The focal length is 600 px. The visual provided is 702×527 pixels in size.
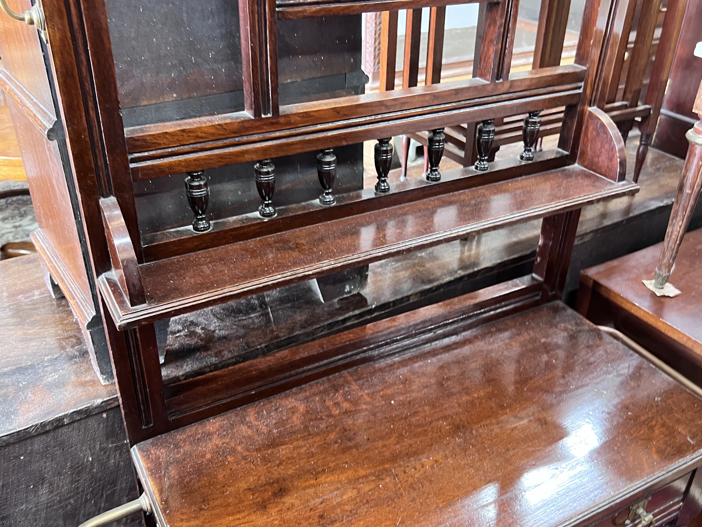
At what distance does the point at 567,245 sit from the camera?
4.50 ft

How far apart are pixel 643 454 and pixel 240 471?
0.69 m

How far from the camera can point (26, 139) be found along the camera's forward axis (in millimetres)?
1084

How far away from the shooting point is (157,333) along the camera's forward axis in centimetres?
111

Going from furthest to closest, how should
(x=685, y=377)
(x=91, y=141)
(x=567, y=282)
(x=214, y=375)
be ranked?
(x=567, y=282), (x=685, y=377), (x=214, y=375), (x=91, y=141)

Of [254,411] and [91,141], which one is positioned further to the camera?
[254,411]

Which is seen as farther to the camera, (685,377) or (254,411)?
(685,377)

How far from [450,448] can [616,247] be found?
1.04 m

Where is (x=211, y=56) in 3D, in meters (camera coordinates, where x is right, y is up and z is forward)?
(-0.21, 0.31, 0.89)

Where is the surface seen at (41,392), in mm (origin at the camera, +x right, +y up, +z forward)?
(-565, -235, 1093)

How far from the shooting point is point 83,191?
31.4 inches

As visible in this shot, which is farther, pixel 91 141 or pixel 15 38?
pixel 15 38

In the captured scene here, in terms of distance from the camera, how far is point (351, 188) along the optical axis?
1188 mm

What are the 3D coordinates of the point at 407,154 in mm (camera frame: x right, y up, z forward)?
(200, 383, 2104)

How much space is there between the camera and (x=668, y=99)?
2035mm

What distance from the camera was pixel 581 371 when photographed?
3.98 ft

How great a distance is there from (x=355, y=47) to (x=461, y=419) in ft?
2.24

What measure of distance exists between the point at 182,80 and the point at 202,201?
0.18m

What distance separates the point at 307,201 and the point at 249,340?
318 millimetres

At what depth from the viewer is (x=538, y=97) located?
1.11 metres

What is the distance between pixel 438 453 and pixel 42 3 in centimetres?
87

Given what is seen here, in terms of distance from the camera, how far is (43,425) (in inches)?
40.8

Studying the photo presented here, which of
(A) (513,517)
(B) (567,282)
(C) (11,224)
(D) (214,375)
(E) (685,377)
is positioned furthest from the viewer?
(C) (11,224)
